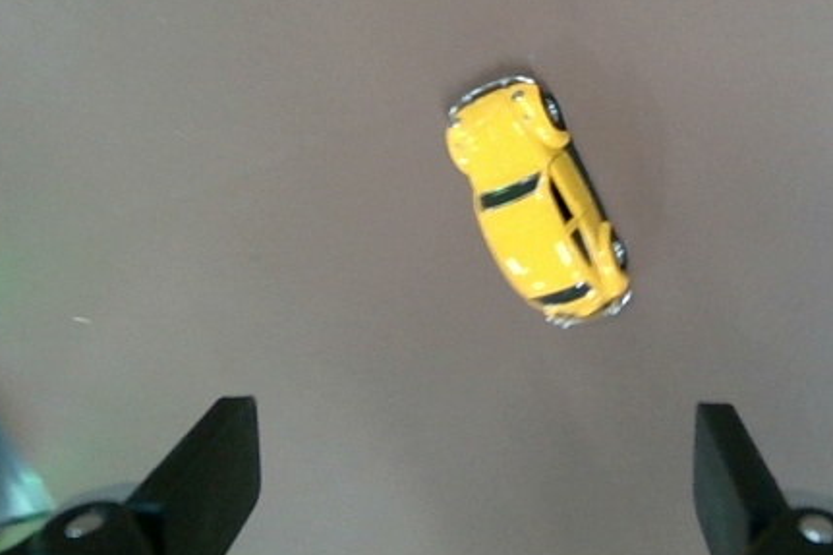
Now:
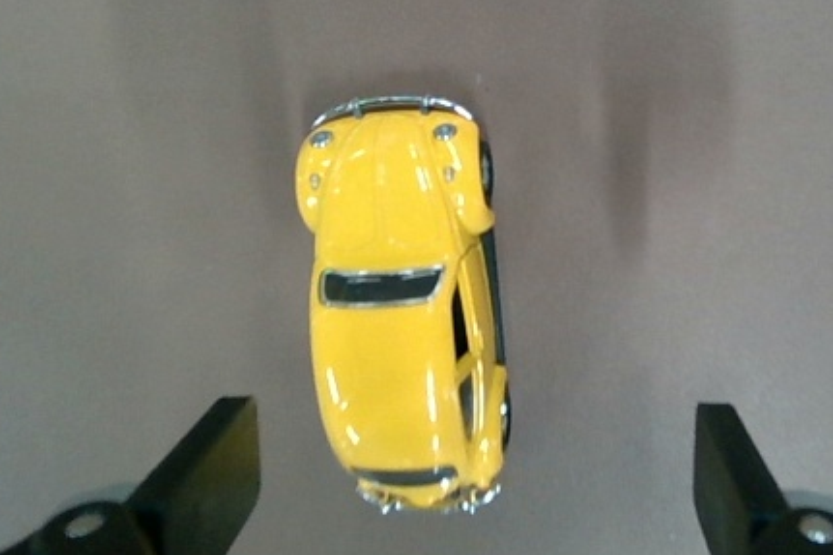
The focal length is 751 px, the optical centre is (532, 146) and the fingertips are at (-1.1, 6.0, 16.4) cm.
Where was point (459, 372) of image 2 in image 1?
[568, 227]
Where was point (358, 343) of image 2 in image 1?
[507, 226]
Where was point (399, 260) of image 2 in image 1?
[515, 175]
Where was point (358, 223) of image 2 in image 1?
[488, 163]
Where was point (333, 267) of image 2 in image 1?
[483, 191]
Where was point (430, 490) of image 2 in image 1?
[583, 302]
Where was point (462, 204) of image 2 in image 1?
[543, 133]
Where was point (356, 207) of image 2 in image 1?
[485, 154]
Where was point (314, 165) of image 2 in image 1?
[456, 138]
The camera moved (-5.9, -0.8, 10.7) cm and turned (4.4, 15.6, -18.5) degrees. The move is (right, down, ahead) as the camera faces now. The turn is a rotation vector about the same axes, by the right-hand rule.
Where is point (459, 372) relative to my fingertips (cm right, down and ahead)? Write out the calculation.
Match in image 1: (568, 227)
Lens distortion: small
With the camera's turn undone = (568, 227) rotated by (-4.4, -15.6, 18.5) degrees = (325, 262)
Disparity in x = 325 - 459 = -134 px
Pixels from centre = 325 - 532 = -207 px
Depth = (focal length * move right - pixels from centre * move ahead) / disparity = (751 * (-5.9) - (-207) * 10.7) / (-134) = (-4430.9 - (-2214.9)) / (-134) = -2216 / (-134) = 16.5 cm
Right of the camera = (x - centre x) * depth / focal length = (459 - 532) * 16.5 / 751 = -1.6 cm
Down from the camera = (y - centre y) * depth / focal length = (372 - 146) * 16.5 / 751 = 5.0 cm
Offset = (right, down, depth) - fingertips = (-1.6, 5.0, 16.5) - (-1.1, 6.0, 16.4) = (-0.5, -1.0, 0.1) cm
Between the fingers? yes
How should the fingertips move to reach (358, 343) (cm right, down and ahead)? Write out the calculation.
Match in image 1: (507, 226)
Lens distortion: small
With the camera's turn undone = (507, 226) rotated by (-4.4, -15.6, 18.5) degrees = (261, 243)
Disparity in y = 243 - 343 = -100 px
Pixels from centre = 243 - 146 = 97 px
Depth = (focal length * move down - pixels from centre * move ahead) / disparity = (751 * (-0.8) - 97 * 10.7) / (-100) = (-600.8 - 1037.9) / (-100) = -1638.7 / (-100) = 16.4 cm
Right of the camera = (x - centre x) * depth / focal length = (358 - 532) * 16.4 / 751 = -3.8 cm
Down from the camera = (y - centre y) * depth / focal length = (343 - 146) * 16.4 / 751 = 4.3 cm
Offset = (right, down, depth) - fingertips = (-3.8, 4.3, 16.4) - (-1.1, 6.0, 16.4) = (-2.7, -1.7, 0.0) cm
Between the fingers? maybe
